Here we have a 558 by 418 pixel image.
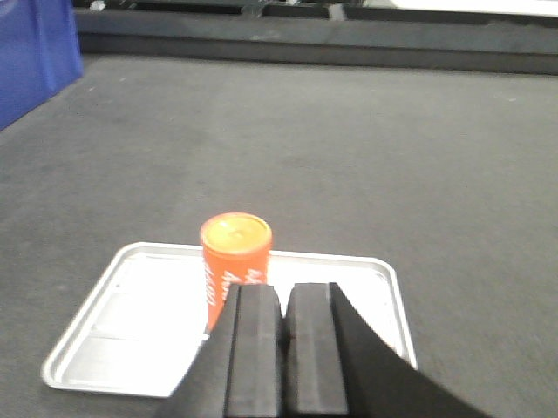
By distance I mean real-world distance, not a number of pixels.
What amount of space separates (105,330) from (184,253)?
0.09 metres

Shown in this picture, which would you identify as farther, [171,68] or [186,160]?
[171,68]

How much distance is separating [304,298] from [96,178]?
1.455ft

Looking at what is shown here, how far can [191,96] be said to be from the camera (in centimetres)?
73.0

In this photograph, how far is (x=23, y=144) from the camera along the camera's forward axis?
0.55 meters

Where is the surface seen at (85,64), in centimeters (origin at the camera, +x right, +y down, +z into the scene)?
(-38.4, -26.0, 86.7)

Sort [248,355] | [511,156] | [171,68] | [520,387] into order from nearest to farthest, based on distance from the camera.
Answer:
[248,355], [520,387], [511,156], [171,68]

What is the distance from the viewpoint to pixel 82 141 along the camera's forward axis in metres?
0.57

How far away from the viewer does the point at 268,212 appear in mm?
443

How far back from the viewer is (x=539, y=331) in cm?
32.0

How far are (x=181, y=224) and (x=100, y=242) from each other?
7.4 cm

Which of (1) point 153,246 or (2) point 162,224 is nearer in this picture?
(1) point 153,246

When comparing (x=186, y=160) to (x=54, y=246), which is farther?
(x=186, y=160)

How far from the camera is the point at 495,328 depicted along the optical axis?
0.32 meters

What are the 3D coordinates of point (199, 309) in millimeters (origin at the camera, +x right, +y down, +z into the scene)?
(-59, 87, 322)

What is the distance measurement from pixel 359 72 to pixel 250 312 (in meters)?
0.83

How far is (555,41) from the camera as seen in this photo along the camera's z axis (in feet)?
2.83

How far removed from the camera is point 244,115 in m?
0.66

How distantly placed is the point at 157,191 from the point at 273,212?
13.1 centimetres

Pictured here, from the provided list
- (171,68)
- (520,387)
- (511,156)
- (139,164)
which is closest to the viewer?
(520,387)

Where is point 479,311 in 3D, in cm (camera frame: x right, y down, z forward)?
(15.5, 9.1, 33.5)

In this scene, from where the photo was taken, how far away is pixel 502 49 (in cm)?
87.7

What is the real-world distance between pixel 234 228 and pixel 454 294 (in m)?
0.19
